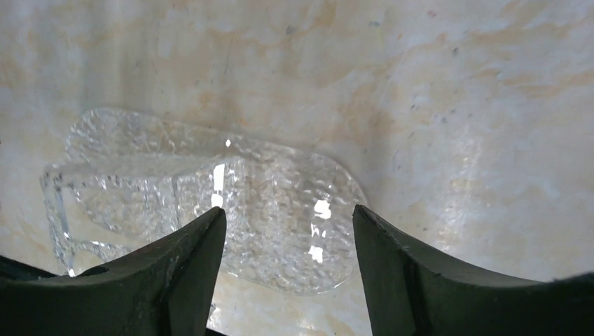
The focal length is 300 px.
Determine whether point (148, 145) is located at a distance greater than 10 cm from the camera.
yes

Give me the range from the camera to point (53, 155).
Point (53, 155) sits about 30.1 cm away.

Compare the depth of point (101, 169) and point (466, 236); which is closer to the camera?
It looks like point (466, 236) is nearer.

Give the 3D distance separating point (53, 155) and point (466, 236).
The distance is about 37.8 cm.

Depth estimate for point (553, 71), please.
Roughly 17.7 cm from the viewpoint.

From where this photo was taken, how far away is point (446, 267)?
The camera is 7.7 cm from point (446, 267).

